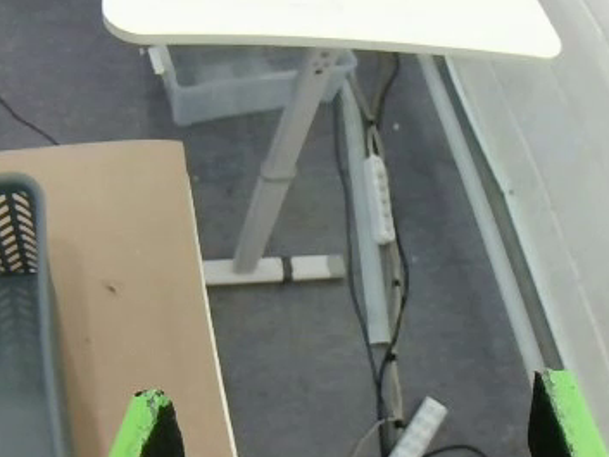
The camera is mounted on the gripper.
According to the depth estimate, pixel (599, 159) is 1.3 meters from the camera.
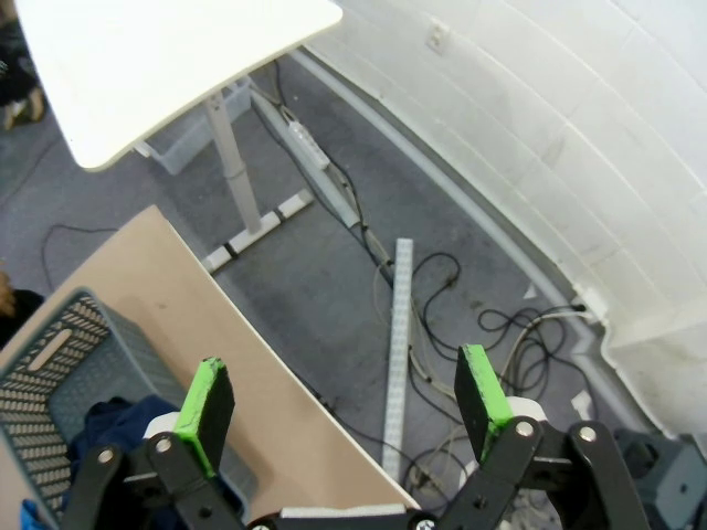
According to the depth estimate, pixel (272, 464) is 0.4 meters from the camera.
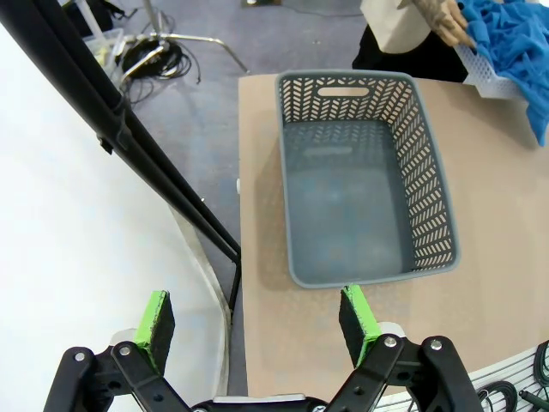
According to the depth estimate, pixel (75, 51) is 0.2 meters from the camera.
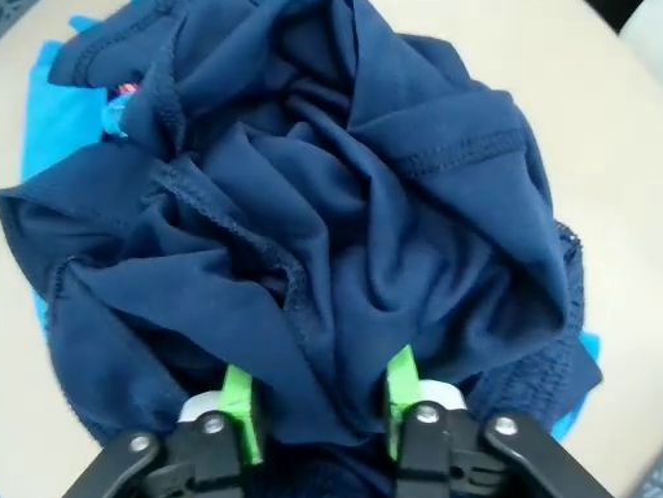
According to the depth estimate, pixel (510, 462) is 0.1 meters from the camera.
